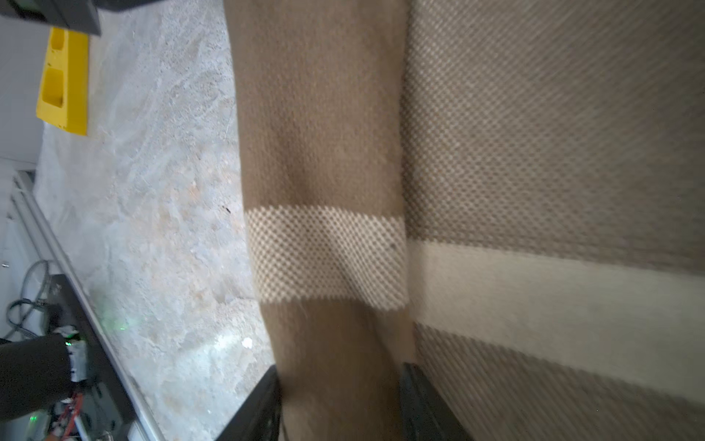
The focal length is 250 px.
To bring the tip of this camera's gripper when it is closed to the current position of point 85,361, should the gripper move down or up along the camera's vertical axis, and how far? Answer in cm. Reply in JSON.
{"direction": "down", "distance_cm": 8.3}

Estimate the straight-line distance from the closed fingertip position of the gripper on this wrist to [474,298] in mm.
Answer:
56

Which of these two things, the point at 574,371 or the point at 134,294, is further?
the point at 134,294

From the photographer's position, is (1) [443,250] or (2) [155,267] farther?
(2) [155,267]

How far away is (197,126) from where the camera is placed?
7.53 inches

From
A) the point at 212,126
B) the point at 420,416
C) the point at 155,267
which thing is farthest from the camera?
the point at 155,267

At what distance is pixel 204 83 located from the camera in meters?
0.187

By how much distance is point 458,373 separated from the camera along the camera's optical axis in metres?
0.099

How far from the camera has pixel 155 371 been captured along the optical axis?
0.721 feet

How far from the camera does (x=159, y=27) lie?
0.214 m

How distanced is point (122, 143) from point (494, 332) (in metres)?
0.344

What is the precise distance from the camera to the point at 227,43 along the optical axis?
0.174 metres

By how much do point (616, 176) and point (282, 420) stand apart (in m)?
0.127

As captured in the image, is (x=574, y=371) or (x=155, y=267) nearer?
(x=574, y=371)

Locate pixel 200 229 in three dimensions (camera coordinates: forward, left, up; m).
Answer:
(0.189, 0.110, -0.001)

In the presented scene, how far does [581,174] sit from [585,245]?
0.022 metres

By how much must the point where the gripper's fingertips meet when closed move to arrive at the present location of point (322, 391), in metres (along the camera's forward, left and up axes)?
(-0.015, 0.008, 0.001)

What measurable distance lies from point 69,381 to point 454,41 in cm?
43.4

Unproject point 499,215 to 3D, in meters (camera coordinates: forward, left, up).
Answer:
(0.090, -0.057, 0.004)

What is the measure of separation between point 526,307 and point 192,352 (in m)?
0.222

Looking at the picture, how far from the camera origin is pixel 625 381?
0.077m

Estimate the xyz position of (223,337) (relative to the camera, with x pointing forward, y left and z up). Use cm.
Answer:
(17.7, 8.6, -7.3)

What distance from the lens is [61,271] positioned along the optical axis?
0.321m

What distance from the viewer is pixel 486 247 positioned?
3.66 inches

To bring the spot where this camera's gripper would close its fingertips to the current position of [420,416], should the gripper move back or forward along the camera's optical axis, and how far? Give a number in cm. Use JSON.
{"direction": "back", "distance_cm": 2.4}

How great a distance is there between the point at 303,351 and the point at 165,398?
0.710 feet

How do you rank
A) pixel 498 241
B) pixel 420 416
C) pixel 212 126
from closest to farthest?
1. pixel 420 416
2. pixel 498 241
3. pixel 212 126
